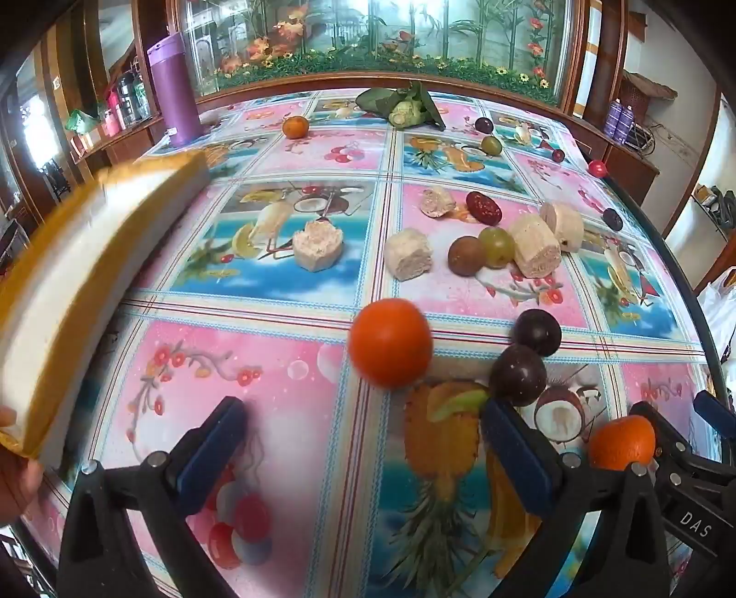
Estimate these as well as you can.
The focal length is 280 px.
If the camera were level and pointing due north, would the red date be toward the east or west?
East.

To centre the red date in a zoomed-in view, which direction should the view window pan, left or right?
Right.

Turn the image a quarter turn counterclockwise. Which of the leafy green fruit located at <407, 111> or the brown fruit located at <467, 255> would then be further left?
The leafy green fruit.

